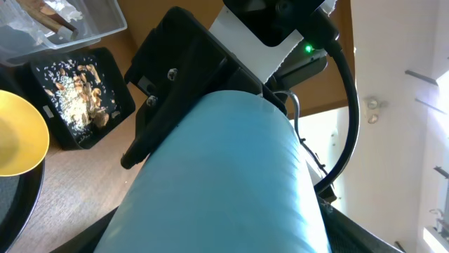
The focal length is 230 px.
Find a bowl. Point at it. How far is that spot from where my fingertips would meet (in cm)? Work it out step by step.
Where the fingertips would meet: at (222, 207), depth ≈ 9.5 cm
Bowl: at (24, 130), depth ≈ 35.2 cm
Forward = object depth − fingertip depth = 35.2 − 9.5 = 25.7 cm
Right of the fingertips ≈ -31.3 cm
Down from the fingertips ≈ -2.8 cm
Straight-line distance = √(forward² + right² + down²) = √(25.7² + (-31.3)² + (-2.8)²) = 40.6 cm
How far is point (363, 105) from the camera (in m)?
2.688
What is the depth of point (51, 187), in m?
0.399
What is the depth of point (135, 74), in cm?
15.5
